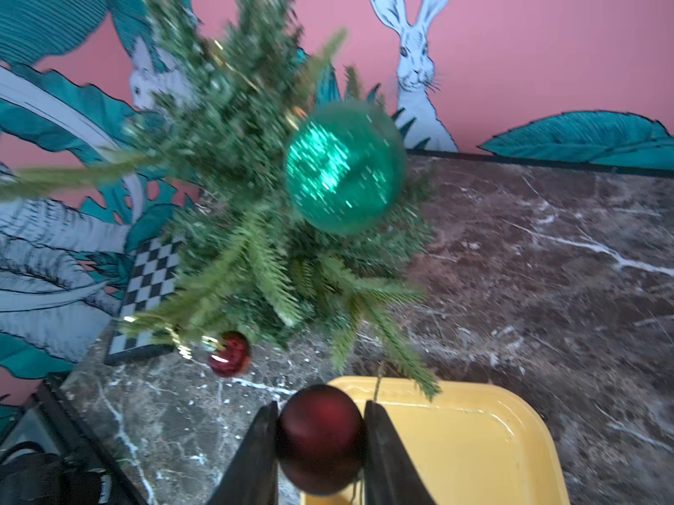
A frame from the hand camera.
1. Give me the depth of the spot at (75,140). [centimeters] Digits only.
52.9
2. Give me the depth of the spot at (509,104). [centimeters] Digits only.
48.5
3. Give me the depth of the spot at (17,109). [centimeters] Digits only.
45.2
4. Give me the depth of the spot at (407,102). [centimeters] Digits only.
55.6
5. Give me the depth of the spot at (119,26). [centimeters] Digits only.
55.6
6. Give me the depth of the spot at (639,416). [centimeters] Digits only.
32.0
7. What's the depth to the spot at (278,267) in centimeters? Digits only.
18.8
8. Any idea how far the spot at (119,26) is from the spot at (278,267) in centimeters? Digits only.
70.4
